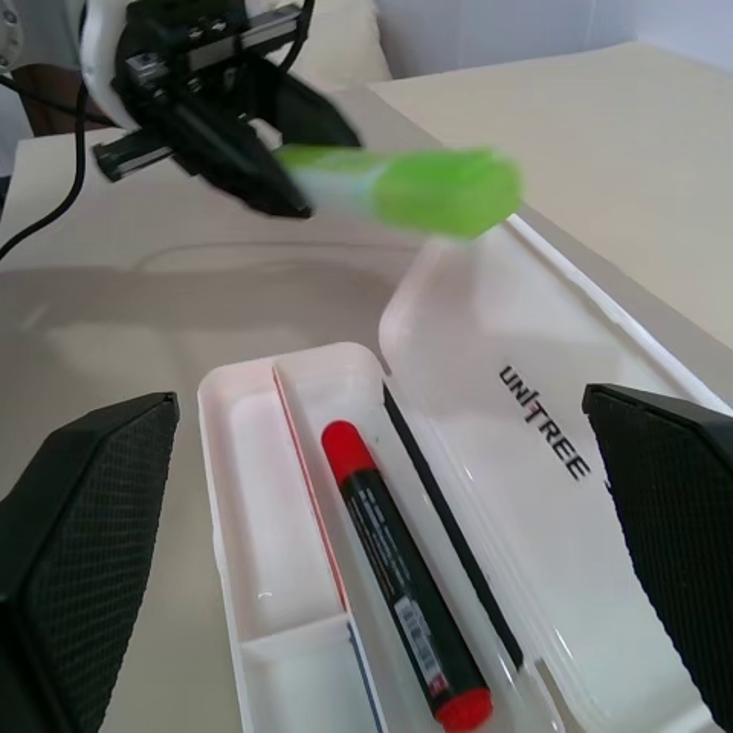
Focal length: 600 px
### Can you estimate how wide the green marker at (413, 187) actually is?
0.8 inches

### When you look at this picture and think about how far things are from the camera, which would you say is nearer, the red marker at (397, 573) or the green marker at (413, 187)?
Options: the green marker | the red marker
the green marker

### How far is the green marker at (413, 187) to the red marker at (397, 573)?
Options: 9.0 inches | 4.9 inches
4.9 inches

